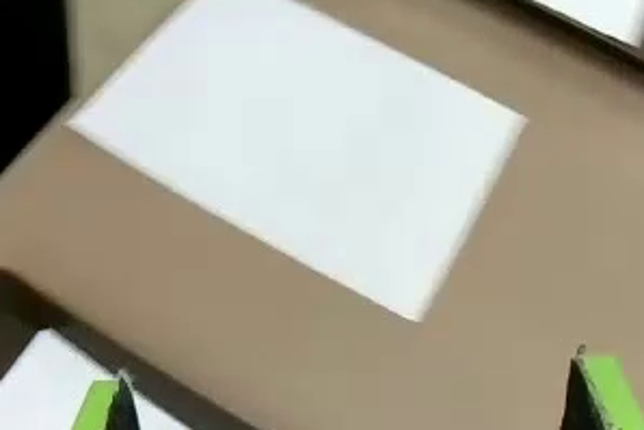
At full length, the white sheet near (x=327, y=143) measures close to 29.7cm.
